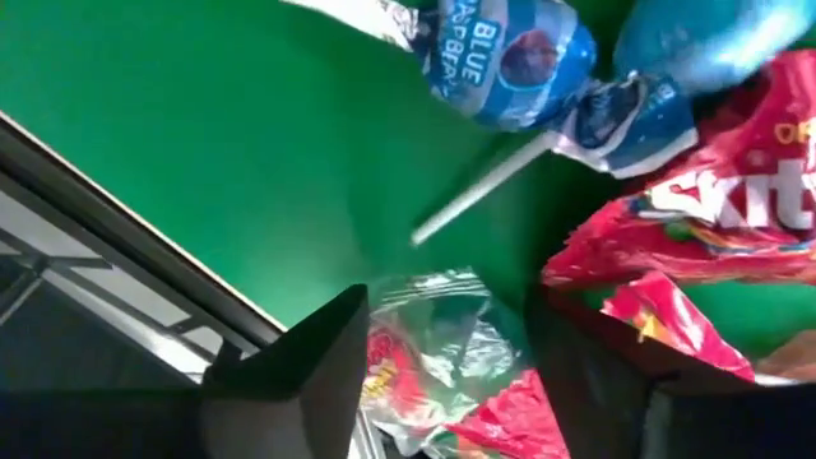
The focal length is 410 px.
Operator: If you spun the picture half a turn, which of the crumpled red packet at [439, 351] or the blue lollipop at [511, 58] would sit higher in the frame?
Robot: the crumpled red packet
Operator: Which of the blue lollipop at [511, 58] or the crumpled red packet at [439, 351] could the wrist camera touch with a longer straight move?
Robot: the crumpled red packet
